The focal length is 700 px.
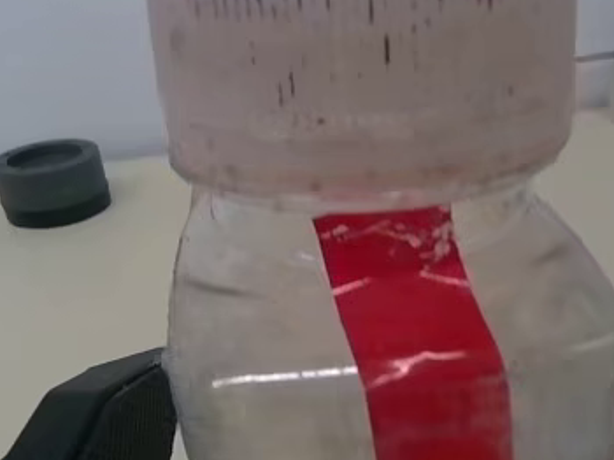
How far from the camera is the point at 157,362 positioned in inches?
3.50

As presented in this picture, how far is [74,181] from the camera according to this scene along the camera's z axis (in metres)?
0.41

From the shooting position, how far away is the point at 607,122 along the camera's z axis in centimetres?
50.4

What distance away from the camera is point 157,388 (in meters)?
0.09

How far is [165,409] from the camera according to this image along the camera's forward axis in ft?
0.29

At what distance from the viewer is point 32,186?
0.40m

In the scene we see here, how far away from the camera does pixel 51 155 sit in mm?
441

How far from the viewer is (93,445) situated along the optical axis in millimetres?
69
